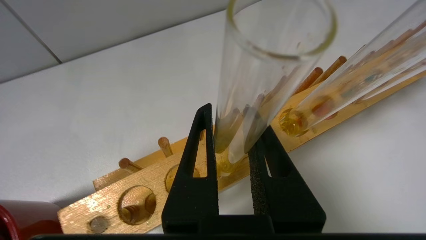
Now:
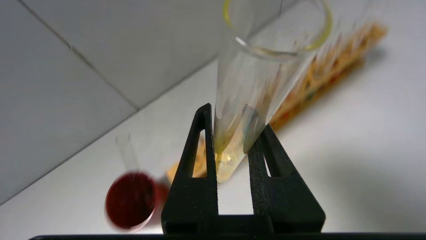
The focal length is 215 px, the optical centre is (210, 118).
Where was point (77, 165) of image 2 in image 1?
out of view
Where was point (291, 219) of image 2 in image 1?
on the gripper
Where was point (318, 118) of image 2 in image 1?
[347, 136]
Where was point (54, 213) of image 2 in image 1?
out of view
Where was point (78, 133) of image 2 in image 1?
out of view
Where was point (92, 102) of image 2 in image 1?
out of view
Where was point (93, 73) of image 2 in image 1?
out of view
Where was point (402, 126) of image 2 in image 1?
out of view
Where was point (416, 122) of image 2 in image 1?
out of view
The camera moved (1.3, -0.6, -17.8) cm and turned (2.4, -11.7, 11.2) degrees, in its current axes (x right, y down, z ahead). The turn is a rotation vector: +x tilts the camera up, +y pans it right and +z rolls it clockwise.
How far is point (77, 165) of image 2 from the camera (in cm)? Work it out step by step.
In image 1: out of view, so can't triangulate
Depth by eye ≈ 44.7 cm
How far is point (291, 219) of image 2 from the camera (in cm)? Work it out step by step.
In image 1: it moves with the camera, so can't triangulate
Depth by eye ≈ 6.5 cm
